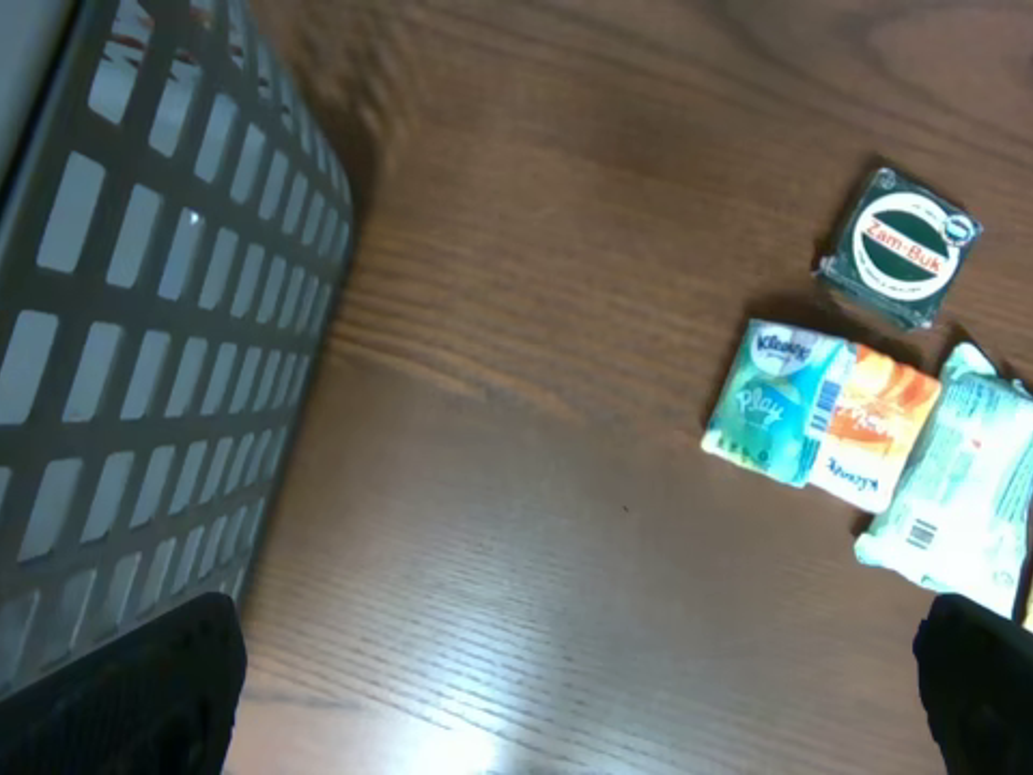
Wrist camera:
the small green packet at (904, 240) how wide
A) 0.12 metres
B) 0.06 metres
Answer:
B
Can you see whether the grey slotted basket or the small green packet at (904, 240) is farther from the camera?
A) the small green packet
B) the grey slotted basket
Answer:
A
What's the 3D distance the grey slotted basket at (87, 455) to the small green packet at (904, 240)?
A) 0.18 metres
B) 0.36 metres
Answer:
B
